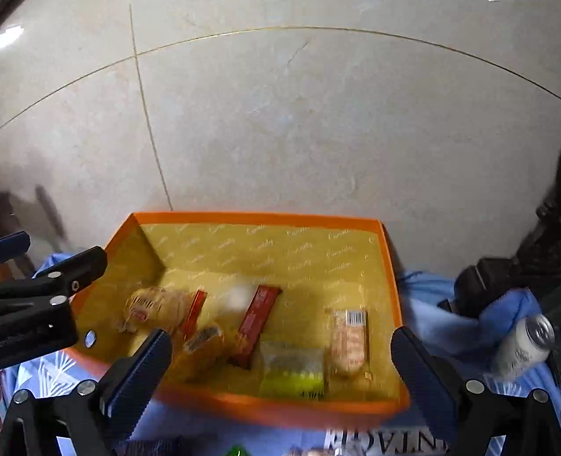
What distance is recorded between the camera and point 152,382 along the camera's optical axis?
0.08 m

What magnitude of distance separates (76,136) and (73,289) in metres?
0.30

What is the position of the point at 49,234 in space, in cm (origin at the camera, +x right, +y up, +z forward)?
(-49.2, 0.0, 42.7)

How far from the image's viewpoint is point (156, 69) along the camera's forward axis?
0.23 metres

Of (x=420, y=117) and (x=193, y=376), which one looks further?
(x=193, y=376)

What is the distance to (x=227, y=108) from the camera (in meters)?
0.26

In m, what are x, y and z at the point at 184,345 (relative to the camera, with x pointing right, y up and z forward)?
(-0.104, -0.125, 0.262)

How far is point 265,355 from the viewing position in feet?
0.94

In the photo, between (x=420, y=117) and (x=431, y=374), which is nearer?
(x=431, y=374)

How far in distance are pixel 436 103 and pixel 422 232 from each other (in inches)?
6.50

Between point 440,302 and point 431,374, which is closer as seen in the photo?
point 431,374

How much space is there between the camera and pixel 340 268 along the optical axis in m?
0.36

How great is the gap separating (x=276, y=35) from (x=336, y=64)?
0.06 m

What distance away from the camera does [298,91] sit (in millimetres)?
242

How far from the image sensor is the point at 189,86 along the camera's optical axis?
24.7 cm

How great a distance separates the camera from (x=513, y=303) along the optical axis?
0.767 feet

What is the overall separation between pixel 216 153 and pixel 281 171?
7.6 centimetres

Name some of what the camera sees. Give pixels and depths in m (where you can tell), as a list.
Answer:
- can (524, 344)
- green-yellow pack (292, 370): 0.269 m
